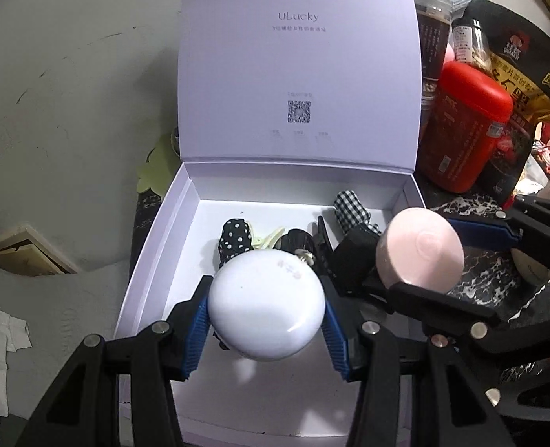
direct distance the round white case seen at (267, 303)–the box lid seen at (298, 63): 18.3 cm
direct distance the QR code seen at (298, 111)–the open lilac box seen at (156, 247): 16.4 cm
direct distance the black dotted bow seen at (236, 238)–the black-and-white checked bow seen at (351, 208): 10.2 cm
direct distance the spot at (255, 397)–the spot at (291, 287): 12.3 cm
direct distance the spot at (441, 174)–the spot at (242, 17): 28.0 cm
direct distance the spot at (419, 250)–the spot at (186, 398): 19.3 cm
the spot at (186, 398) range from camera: 14.6 cm
